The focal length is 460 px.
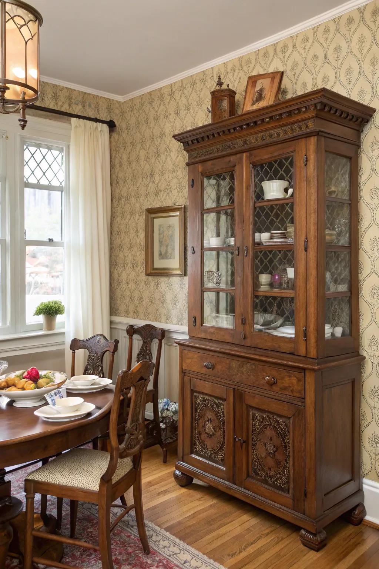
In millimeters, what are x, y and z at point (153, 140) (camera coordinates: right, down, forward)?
(-312, -1247, 3959)

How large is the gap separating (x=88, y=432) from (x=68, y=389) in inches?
18.7

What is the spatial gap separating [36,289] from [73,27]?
6.69 ft

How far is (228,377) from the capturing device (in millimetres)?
2752

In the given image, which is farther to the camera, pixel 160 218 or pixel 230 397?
pixel 160 218

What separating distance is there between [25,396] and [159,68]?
8.74 feet

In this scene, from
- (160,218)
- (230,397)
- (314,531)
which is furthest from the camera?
(160,218)

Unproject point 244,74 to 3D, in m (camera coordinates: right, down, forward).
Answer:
(0.39, -1.48, 3.22)

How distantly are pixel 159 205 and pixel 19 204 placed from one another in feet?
3.78

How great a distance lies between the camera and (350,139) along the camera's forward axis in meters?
2.52

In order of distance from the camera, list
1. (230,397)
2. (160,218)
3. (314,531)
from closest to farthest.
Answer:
(314,531) < (230,397) < (160,218)

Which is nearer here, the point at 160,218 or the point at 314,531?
the point at 314,531

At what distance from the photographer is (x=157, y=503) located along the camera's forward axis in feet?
9.16

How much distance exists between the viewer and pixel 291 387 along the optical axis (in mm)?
2395

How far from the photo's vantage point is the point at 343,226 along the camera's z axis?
253cm

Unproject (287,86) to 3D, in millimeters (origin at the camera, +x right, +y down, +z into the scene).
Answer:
(634, -1278, 2963)

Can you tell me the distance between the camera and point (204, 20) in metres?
2.86

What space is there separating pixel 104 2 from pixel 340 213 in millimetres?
1841

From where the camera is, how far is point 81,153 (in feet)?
13.2

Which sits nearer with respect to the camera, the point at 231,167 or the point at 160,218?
the point at 231,167

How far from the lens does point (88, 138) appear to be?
4078mm

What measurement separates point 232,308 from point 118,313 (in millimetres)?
1814

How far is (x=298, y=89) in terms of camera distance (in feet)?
9.52
